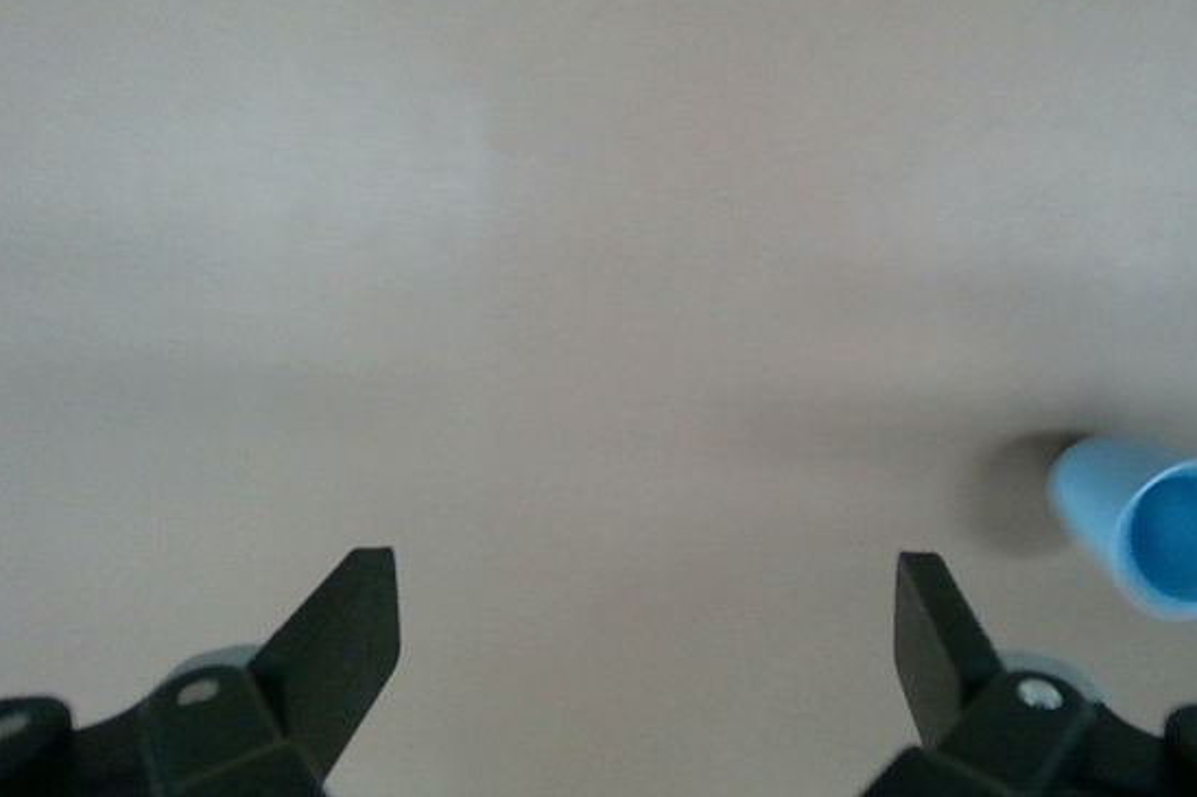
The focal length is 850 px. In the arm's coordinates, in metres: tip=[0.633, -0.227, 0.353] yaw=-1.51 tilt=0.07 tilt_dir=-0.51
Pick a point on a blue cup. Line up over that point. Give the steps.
Blue cup: pixel (1163, 522)
Spot straight below the gripper: (663, 367)
Error right in the image ~ 0.291 m
Error up in the image ~ -0.094 m
Image right, in the arm's axes = (cos(yaw), sin(yaw)) = (cos(-1.51), sin(-1.51)) = (0.061, -0.998)
Image up, in the arm's axes = (-sin(yaw), cos(yaw)) = (0.998, 0.061)
Move = error right * image right + error up * image up = 0.291 * (0.061, -0.998) + (-0.094) * (0.998, 0.061) = (-0.076, -0.296) m
Target = tip + move = (0.633, -0.227) + (-0.076, -0.296) = (0.557, -0.523) m
Distance to move = sqrt((-0.076)**2 + (-0.296)**2) = 0.306 m
Lined up before moving (within 0.02 m)? 0.306 >= 0.02, so no
